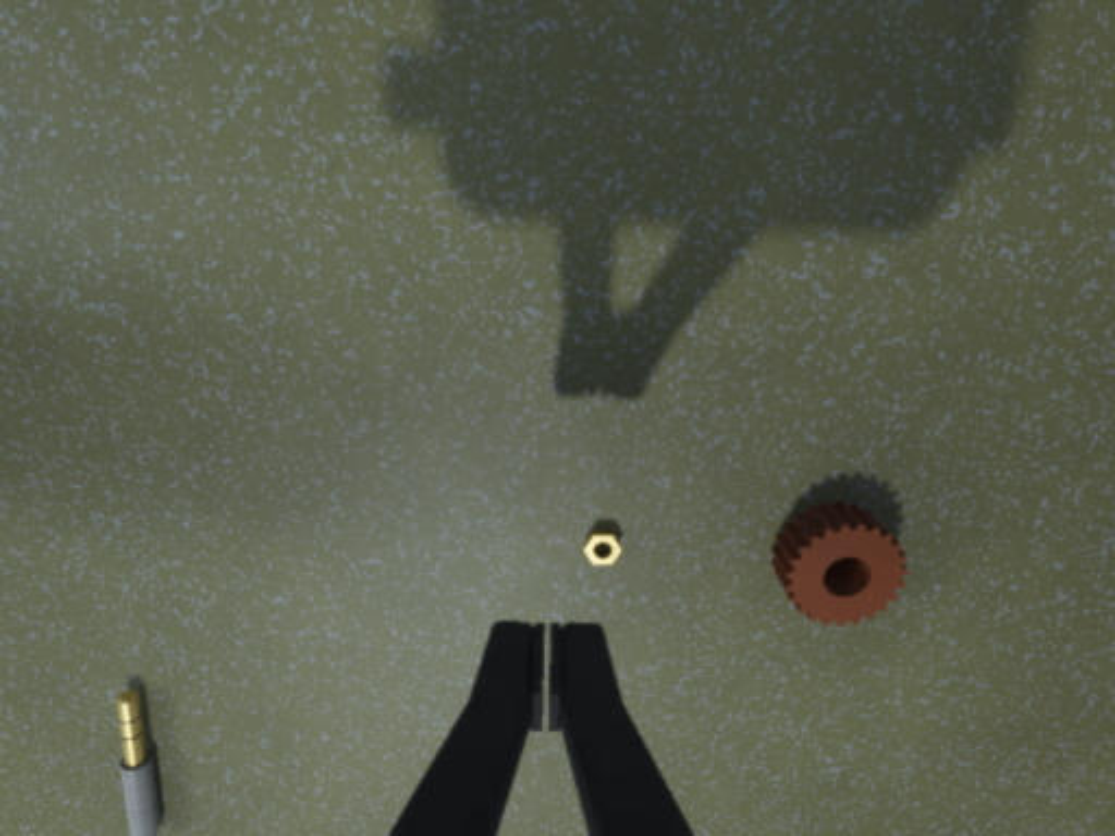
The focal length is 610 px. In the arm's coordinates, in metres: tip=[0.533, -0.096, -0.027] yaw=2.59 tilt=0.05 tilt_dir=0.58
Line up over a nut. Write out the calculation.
Nut: pixel (606, 554)
Spot straight below the gripper: (554, 509)
Error right in the image: about 0.017 m
Error up in the image: about -0.014 m
Image right, in the arm's axes = (cos(yaw), sin(yaw)) = (cos(2.59), sin(2.59)) = (-0.852, 0.524)
Image up, in the arm's axes = (-sin(yaw), cos(yaw)) = (-0.524, -0.852)
Move = error right * image right + error up * image up = 0.017 * (-0.852, 0.524) + (-0.014) * (-0.524, -0.852) = (-0.007, 0.021) m
New position = tip + move = (0.533, -0.096) + (-0.007, 0.021) = (0.526, -0.075) m
Length of the move = sqrt((-0.007)^2 + 0.021^2) = 0.022 m
Lined up to begin with (within 0.02 m)? 0.022 >= 0.02, so no
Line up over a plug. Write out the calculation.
Plug: pixel (138, 769)
Spot straight below the gripper: (554, 509)
Error right in the image: about -0.147 m
Error up in the image: about -0.105 m
Image right, in the arm's axes = (cos(yaw), sin(yaw)) = (cos(2.59), sin(2.59)) = (-0.852, 0.524)
Image up, in the arm's axes = (-sin(yaw), cos(yaw)) = (-0.524, -0.852)
Move = error right * image right + error up * image up = -0.147 * (-0.852, 0.524) + (-0.105) * (-0.524, -0.852) = (0.180, 0.012) m
New position = tip + move = (0.533, -0.096) + (0.180, 0.012) = (0.713, -0.084) m
Length of the move = sqrt(0.180^2 + 0.012^2) = 0.180 m
Lined up to begin with (within 0.02 m)? 0.180 >= 0.02, so no
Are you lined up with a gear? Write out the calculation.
Gear: pixel (846, 580)
Spot straight below the gripper: (554, 509)
Error right in the image: about 0.090 m
Error up in the image: about -0.019 m
Image right, in the arm's axes = (cos(yaw), sin(yaw)) = (cos(2.59), sin(2.59)) = (-0.852, 0.524)
Image up, in the arm's axes = (-sin(yaw), cos(yaw)) = (-0.524, -0.852)
Move = error right * image right + error up * image up = 0.090 * (-0.852, 0.524) + (-0.019) * (-0.524, -0.852) = (-0.067, 0.063) m
New position = tip + move = (0.533, -0.096) + (-0.067, 0.063) = (0.466, -0.033) m
Length of the move = sqrt((-0.067)^2 + 0.063^2) = 0.092 m
Lined up (within 0.02 m)? 0.092 >= 0.02, so no
